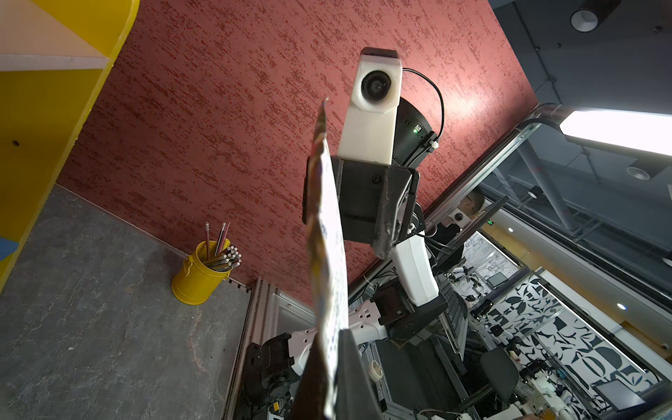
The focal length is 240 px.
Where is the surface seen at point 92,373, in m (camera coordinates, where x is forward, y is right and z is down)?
(0.369, -0.377, 0.243)

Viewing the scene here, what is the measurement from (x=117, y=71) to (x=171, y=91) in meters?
0.104

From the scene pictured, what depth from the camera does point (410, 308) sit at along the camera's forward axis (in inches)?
17.21

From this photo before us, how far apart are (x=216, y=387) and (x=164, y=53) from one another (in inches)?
26.09

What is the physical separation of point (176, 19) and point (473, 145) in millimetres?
781

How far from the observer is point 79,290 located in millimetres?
431

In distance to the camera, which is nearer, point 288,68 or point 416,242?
point 416,242

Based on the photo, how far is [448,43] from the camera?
567mm

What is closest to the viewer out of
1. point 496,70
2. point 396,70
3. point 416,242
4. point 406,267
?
point 396,70

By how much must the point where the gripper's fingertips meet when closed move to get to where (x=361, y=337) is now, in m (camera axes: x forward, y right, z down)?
(0.355, 0.054, 0.180)

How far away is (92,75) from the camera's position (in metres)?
0.236

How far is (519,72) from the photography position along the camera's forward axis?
0.618m

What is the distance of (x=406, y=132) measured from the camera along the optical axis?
262mm

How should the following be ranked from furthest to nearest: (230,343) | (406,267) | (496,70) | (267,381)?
(496,70) → (230,343) → (267,381) → (406,267)

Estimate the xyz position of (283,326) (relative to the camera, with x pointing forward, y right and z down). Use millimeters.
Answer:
(721, -153, 338)

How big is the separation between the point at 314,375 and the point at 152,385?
52.5 cm

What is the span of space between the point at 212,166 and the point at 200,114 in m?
0.118

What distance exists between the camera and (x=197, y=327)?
536mm

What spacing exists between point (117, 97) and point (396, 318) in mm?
735

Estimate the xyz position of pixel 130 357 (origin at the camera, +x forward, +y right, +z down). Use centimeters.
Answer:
(41.5, -35.8, 24.6)

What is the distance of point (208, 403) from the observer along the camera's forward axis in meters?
0.452

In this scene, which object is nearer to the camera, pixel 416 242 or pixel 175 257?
pixel 416 242

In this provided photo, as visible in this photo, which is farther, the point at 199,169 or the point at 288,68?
the point at 199,169

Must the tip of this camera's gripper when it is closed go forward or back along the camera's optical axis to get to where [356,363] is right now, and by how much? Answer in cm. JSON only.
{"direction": "back", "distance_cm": 2.1}

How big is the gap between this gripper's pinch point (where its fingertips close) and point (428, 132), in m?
0.253

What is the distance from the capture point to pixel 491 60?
59.5cm

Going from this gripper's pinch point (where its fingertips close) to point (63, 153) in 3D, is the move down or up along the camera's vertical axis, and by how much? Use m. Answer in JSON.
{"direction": "up", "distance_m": 0.109}
